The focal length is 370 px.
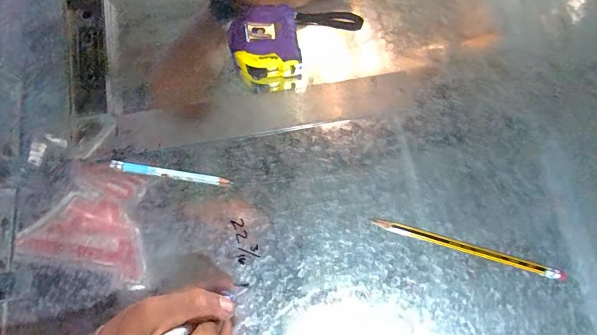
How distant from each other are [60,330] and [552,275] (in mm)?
453

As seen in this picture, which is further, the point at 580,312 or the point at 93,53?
the point at 93,53

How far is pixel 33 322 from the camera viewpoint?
332 millimetres

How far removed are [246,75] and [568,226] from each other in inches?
13.96

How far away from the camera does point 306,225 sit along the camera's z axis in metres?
0.350

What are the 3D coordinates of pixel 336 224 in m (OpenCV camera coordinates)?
(0.036, 0.055, 0.351)

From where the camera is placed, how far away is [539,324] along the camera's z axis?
1.084ft

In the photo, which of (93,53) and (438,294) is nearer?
(438,294)

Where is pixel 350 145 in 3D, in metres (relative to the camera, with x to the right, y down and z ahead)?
(0.052, -0.022, 0.367)

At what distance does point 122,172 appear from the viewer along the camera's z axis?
35.9 cm

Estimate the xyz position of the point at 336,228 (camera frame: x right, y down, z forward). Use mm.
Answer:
(37, 58, 350)

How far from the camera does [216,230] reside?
0.351 metres

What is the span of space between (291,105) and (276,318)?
0.679 feet

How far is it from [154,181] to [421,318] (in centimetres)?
28.3

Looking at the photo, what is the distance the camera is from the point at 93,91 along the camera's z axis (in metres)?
0.376

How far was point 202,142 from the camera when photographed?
369mm

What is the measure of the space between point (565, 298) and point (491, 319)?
0.235 ft

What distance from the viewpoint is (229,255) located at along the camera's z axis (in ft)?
1.133

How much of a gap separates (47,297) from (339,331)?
0.271 m

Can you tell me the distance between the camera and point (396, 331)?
0.330 meters
